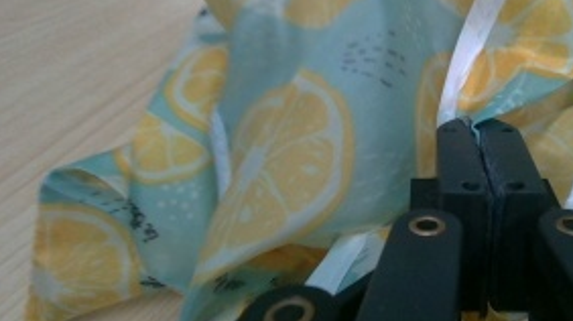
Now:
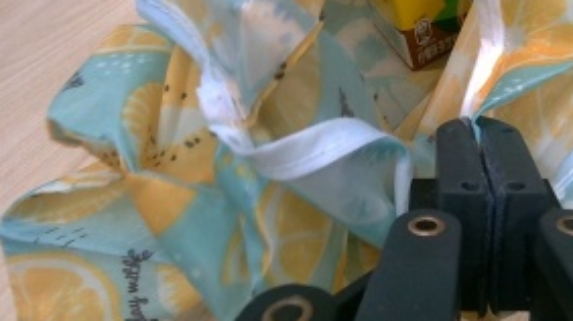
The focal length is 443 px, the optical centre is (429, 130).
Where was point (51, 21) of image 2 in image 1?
out of view
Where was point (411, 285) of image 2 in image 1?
on the gripper
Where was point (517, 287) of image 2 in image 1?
on the gripper
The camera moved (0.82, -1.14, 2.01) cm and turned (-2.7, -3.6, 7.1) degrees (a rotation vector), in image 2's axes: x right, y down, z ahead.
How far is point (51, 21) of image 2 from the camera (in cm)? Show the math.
Match in image 1: out of view, so can't triangulate
Depth by eye ≈ 25.3 cm
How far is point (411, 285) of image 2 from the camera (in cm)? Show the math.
Match in image 1: it moves with the camera, so can't triangulate
Depth by eye ≈ 5.9 cm
